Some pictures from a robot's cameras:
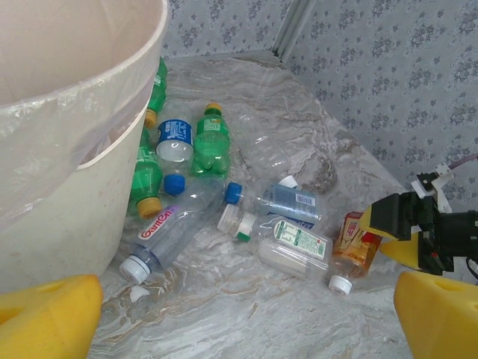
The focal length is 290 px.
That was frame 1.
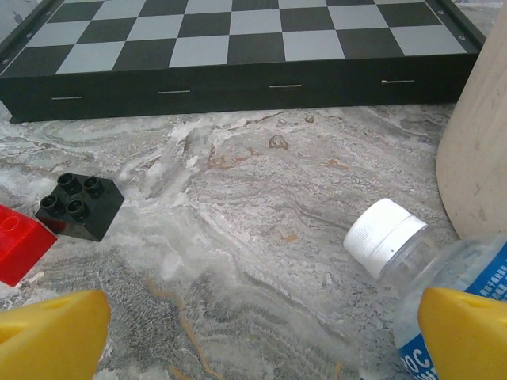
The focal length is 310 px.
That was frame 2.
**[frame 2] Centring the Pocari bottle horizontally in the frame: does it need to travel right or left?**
left

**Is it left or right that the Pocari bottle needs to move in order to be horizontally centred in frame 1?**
right

